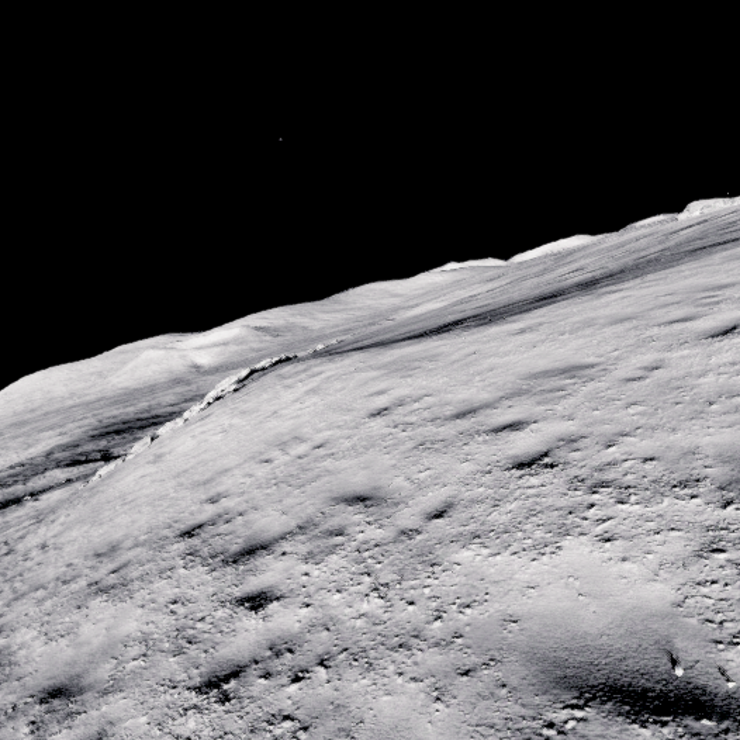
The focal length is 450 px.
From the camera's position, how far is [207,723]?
351 centimetres

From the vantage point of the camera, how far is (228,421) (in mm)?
14169

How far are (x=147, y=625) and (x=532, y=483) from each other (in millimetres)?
5039

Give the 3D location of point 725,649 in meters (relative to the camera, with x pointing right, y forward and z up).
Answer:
(2.19, 2.78, -1.74)

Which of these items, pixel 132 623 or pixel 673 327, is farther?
pixel 673 327

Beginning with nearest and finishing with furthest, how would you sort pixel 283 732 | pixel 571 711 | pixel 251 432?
pixel 571 711, pixel 283 732, pixel 251 432

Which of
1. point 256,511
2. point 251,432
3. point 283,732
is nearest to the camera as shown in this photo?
point 283,732

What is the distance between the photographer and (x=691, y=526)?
3799mm

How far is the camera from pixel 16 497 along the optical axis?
3478 centimetres

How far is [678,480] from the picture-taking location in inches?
172

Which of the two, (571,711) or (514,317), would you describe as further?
(514,317)

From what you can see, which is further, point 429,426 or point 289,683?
point 429,426

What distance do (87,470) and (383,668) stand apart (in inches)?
1666

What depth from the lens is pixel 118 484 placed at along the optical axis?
13.7 meters

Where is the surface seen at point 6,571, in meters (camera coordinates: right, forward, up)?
(-9.21, 10.62, -5.13)

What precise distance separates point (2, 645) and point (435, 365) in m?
9.49

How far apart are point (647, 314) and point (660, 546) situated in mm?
6743

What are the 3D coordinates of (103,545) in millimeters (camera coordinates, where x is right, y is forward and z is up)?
(-5623, 8974, -3710)

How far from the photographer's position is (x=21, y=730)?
168 inches

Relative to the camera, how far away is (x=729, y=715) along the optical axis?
242 cm

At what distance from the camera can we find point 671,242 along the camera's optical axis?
18843 mm

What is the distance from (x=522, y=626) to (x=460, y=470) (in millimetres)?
2639

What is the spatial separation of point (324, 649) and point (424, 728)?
131 centimetres
